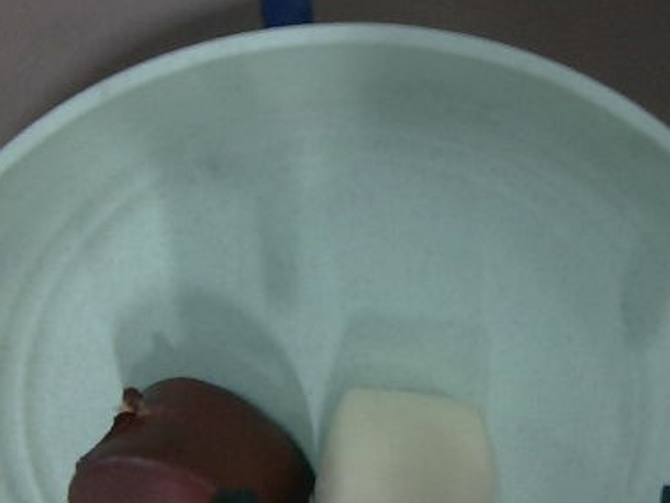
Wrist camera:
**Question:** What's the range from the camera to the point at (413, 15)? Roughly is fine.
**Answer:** 0.16 meters

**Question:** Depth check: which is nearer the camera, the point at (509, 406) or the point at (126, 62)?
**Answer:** the point at (126, 62)

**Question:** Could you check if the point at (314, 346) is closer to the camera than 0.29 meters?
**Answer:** yes

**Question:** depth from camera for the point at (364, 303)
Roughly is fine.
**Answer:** 0.18 meters

